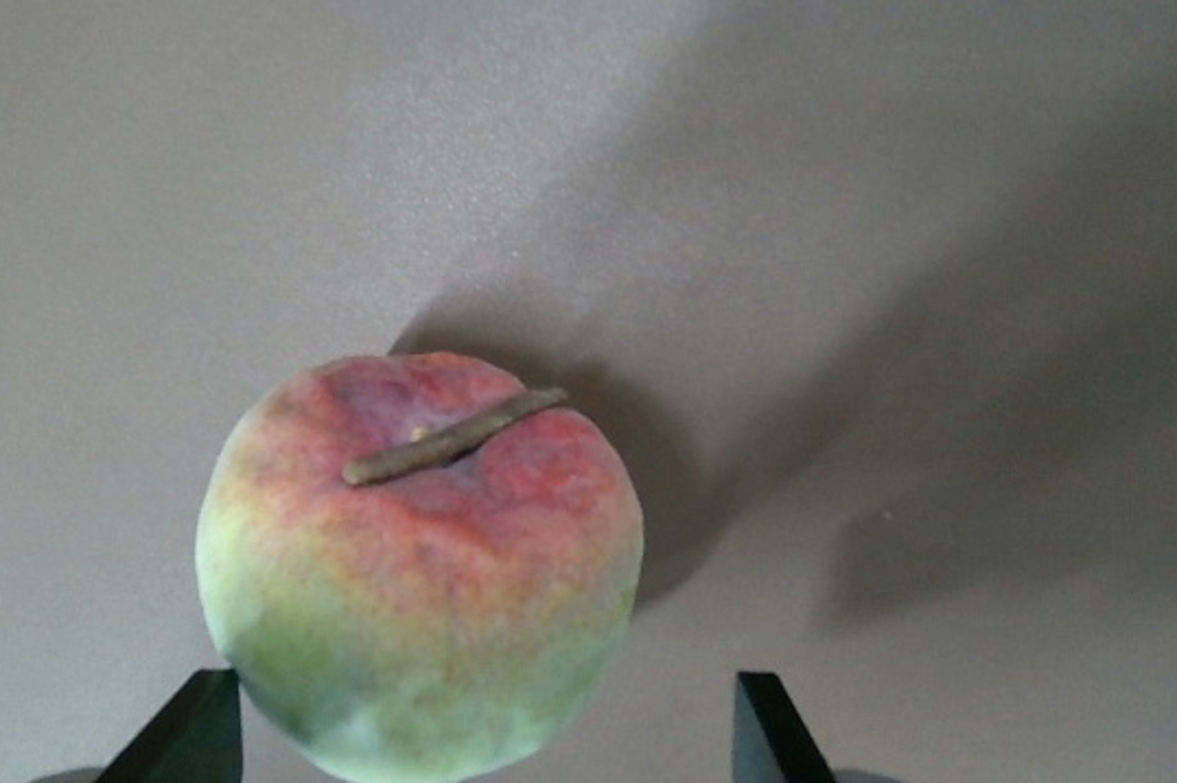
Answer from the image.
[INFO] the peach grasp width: 3.0 inches
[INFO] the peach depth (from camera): 5.1 inches
